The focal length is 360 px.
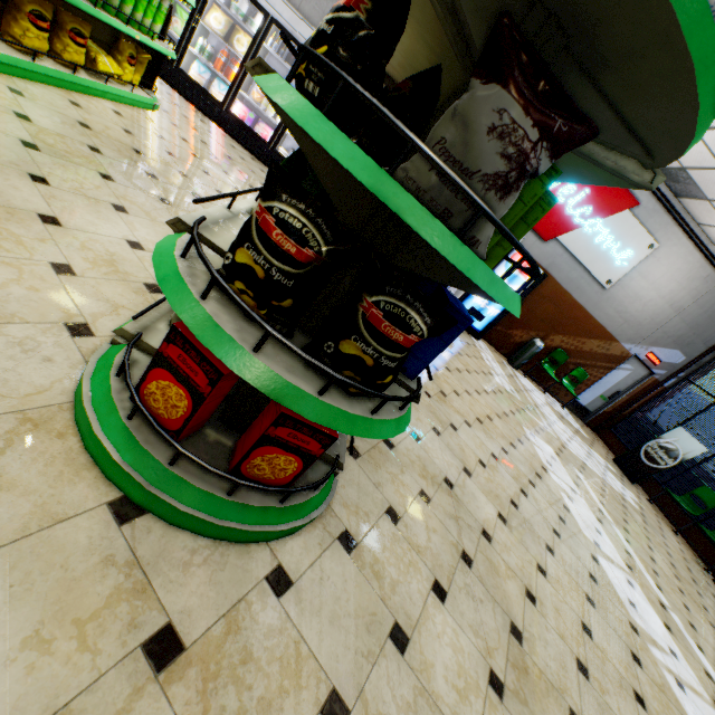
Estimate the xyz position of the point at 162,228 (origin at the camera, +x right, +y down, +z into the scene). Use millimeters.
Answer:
(-1501, -993, 2752)

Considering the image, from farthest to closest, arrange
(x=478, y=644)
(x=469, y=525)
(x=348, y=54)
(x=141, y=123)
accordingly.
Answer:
(x=141, y=123)
(x=469, y=525)
(x=478, y=644)
(x=348, y=54)

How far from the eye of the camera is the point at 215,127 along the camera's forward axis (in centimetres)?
659

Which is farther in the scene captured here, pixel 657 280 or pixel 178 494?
pixel 657 280

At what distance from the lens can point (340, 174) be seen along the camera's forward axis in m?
1.13

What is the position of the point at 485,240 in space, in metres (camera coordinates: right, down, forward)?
(0.37, -0.34, 1.03)

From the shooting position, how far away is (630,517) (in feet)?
19.8

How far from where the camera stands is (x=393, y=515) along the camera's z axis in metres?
2.12

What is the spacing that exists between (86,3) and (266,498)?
14.6 feet

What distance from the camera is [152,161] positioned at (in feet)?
11.7

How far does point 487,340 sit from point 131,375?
937 cm

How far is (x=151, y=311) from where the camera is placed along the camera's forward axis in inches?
70.5

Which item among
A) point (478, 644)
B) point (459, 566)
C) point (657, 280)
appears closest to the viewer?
point (478, 644)

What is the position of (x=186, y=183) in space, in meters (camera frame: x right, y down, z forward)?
(-1.78, -1.81, 3.71)

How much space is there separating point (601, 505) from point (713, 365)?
23.4ft

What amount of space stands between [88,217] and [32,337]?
1195mm

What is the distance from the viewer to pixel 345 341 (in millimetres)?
1108

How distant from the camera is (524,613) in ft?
7.45

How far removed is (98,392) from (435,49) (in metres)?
2.08

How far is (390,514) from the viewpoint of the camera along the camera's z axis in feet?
6.92

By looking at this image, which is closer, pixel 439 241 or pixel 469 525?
pixel 439 241

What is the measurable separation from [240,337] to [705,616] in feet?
23.6

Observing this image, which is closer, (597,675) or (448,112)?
(448,112)
